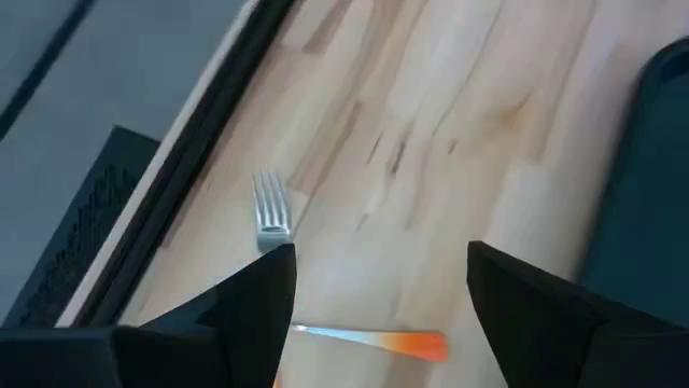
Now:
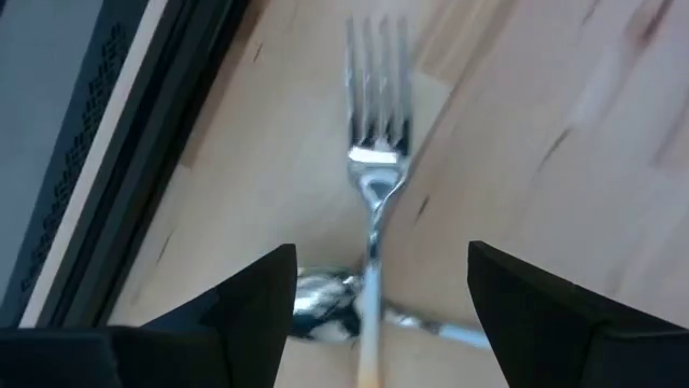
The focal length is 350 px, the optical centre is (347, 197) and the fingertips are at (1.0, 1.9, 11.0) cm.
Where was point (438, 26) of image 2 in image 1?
[301, 168]
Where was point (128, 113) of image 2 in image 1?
[137, 216]
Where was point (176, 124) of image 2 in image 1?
[161, 224]
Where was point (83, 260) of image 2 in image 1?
[95, 305]
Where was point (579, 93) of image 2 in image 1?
[369, 196]
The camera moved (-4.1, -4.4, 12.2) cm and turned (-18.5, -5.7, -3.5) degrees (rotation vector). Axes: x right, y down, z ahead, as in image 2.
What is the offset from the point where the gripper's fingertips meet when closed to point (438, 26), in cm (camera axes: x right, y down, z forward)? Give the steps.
In image 1: (301, 168)
Lens distortion: small
With the camera's turn undone = (301, 168) rotated by (18.5, 5.7, 3.5) degrees = (340, 45)
Shift in x = 340 − 438 = -98 px
Pixels from centre = 340 − 347 = -7 px
Depth = (focal length × move right − pixels from centre × move ahead) ÷ shift = (350 × (-4.1) − (-7) × 12.2) ÷ (-98) = (-1435 − (-85.4)) ÷ (-98) = -1349.6 ÷ (-98) = 13.8 cm
Right of the camera = (x − centre x) × depth ÷ focal length = (438 − 347) × 13.8 ÷ 350 = 3.6 cm
Down from the camera = (y − centre y) × depth ÷ focal length = (26 − 197) × 13.8 ÷ 350 = -6.7 cm
From the fingertips = (right, down, depth) − fingertips = (3.6, -6.7, 13.8) − (1.0, 1.9, 11.0) = (2.6, -8.6, 2.8) cm
Between the fingers? no
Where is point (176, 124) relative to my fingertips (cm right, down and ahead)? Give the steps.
In image 1: (161, 224)
Lens distortion: small
With the camera's turn undone = (161, 224) rotated by (18.5, 5.7, 3.5) degrees = (201, 100)
Shift in x = 201 − 176 = 25 px
Pixels from centre = 201 − 347 = -146 px
Depth = (focal length × move right − pixels from centre × move ahead) ÷ shift = (350 × (-4.1) − (-146) × 12.2) ÷ 25 = (-1435 − (-1781.2)) ÷ 25 = 346.2 ÷ 25 = 13.8 cm
Right of the camera = (x − centre x) × depth ÷ focal length = (176 − 347) × 13.8 ÷ 350 = -6.7 cm
Down from the camera = (y − centre y) × depth ÷ focal length = (124 − 197) × 13.8 ÷ 350 = -2.9 cm
From the fingertips = (right, down, depth) − fingertips = (-6.7, -2.9, 13.8) − (1.0, 1.9, 11.0) = (-7.7, -4.8, 2.8) cm
Between the fingers? no
